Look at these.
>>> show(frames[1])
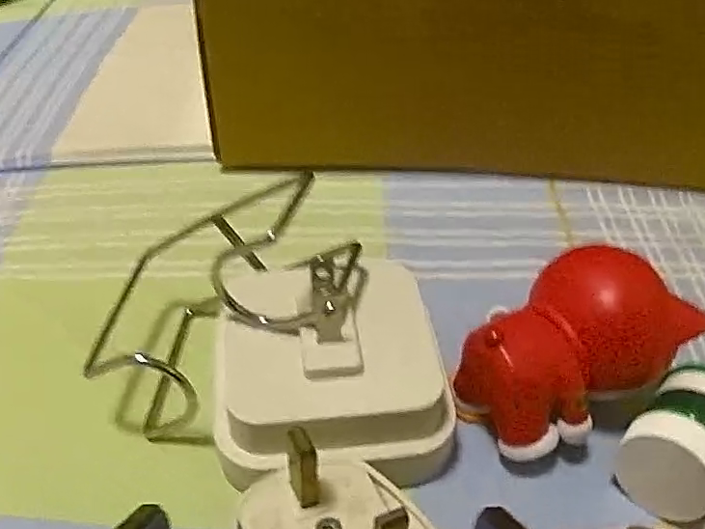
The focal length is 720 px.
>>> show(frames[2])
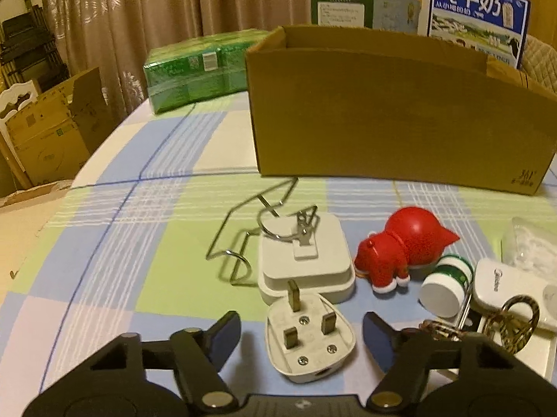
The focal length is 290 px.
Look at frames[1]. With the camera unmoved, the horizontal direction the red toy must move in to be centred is left.
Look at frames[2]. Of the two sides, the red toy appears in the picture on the right.
